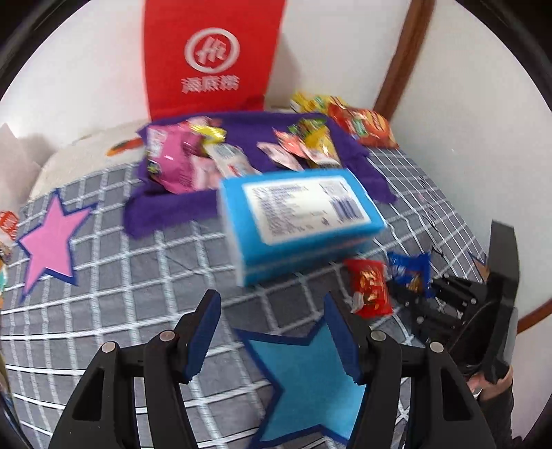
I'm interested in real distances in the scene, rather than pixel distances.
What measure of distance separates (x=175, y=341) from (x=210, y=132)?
0.799 feet

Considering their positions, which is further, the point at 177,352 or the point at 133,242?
the point at 133,242

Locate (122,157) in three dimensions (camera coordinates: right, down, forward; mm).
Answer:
(-250, -137, 270)

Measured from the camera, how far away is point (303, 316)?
0.186 m

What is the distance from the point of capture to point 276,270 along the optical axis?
0.608 feet

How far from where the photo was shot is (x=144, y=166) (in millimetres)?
213

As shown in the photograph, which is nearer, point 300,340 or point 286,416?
point 286,416

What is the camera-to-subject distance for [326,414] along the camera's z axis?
0.132 meters

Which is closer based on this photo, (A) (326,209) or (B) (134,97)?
(A) (326,209)

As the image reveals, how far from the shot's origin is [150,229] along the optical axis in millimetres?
203

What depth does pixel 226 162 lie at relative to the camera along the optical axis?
0.228 metres

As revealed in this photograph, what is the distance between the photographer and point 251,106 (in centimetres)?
34.8

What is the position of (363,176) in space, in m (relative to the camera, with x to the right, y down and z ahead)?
(0.145, -0.101, 0.307)

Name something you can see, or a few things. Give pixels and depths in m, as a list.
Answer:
- purple cloth (179, 211): 0.207 m

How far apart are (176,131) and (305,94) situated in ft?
1.159

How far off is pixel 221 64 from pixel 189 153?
0.195 m

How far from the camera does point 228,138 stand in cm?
32.1

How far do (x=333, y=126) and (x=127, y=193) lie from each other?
14.62 inches
